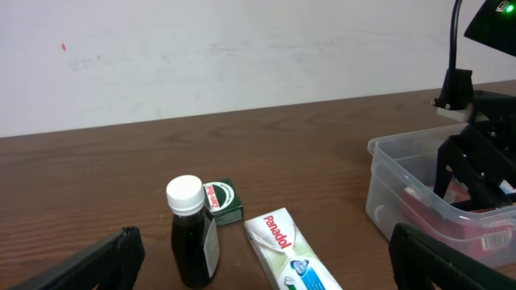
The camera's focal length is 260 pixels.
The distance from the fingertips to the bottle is 0.142m.
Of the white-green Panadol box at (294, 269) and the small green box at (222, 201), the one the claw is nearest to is the white-green Panadol box.
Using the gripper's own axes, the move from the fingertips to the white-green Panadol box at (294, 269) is 0.031m right, 0.130m down and 0.090m forward.
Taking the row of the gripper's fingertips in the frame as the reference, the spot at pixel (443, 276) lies below it.
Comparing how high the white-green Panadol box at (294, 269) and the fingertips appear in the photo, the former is lower.
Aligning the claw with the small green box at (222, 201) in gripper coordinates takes 0.045m left and 0.130m down.
